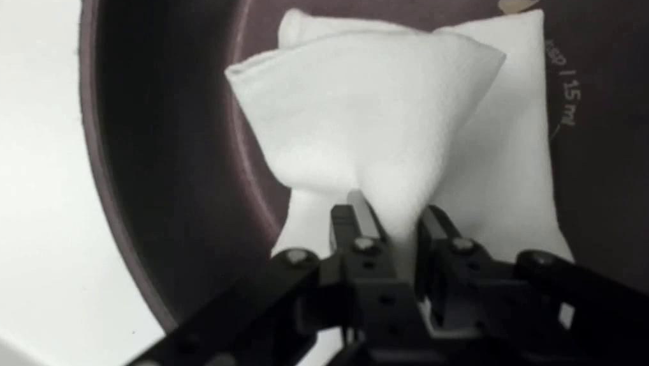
pixel <133, 13> camera range = 6 in.
nearer to lens (the white cloth at <361, 101> / pixel <272, 278>) = Pixel <272, 278>.
spatial distance pixel <133, 13> to the white cloth at <361, 101> = 4 in.
range pixel <180, 176> to pixel <272, 278> = 4 in.
Euclidean distance pixel <645, 213> to pixel <127, 115> = 8 in.
